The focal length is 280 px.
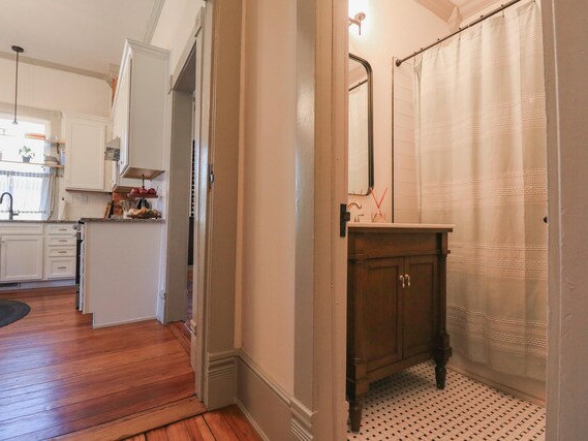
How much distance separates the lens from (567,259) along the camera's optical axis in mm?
354

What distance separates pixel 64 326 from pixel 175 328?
92cm

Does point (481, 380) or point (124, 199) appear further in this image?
point (124, 199)

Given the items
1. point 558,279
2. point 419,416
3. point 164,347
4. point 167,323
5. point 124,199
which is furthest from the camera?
point 124,199

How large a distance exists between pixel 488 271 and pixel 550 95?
155 centimetres

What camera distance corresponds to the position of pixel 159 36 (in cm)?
302

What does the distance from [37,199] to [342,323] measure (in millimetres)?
5226

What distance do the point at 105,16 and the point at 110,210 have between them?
229cm

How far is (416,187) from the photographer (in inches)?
83.3

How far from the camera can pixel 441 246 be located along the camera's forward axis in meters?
1.55

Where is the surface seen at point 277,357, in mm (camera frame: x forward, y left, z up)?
(1075, 65, -528)

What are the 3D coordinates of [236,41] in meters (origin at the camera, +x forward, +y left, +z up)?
(1.36, 0.28, 0.87)

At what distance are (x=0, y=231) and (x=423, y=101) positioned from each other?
4872 millimetres

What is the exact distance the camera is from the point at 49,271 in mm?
3631

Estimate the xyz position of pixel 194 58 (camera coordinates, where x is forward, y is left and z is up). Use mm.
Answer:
(1971, 709, 1155)

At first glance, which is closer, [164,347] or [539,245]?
[539,245]

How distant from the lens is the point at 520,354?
59.1 inches

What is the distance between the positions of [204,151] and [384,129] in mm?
1292

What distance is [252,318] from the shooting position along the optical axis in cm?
126

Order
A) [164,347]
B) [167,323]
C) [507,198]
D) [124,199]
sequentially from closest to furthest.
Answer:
[507,198] → [164,347] → [167,323] → [124,199]

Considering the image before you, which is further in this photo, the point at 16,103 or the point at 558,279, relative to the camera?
the point at 16,103

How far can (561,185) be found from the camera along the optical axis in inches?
14.1

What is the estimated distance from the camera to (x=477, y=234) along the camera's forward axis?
5.64 feet
